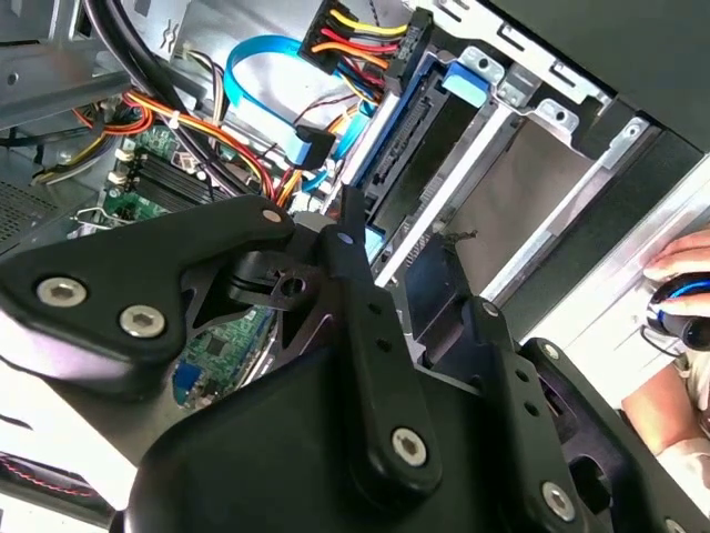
Give the 3D distance separating the spot at column 394, row 38 and the spot at column 215, row 78.
A. 15.9 cm
B. 28.8 cm
A.
Give the 3D distance separating the spot at column 275, row 454 and the spot at column 118, row 114.
A. 30.7 cm
B. 15.9 cm
A.
Give the 3D distance separating the spot at column 24, row 218 and the spot at column 216, row 389.
A. 6.2 cm
B. 9.6 cm
C. 23.2 cm
D. 15.0 cm
C.
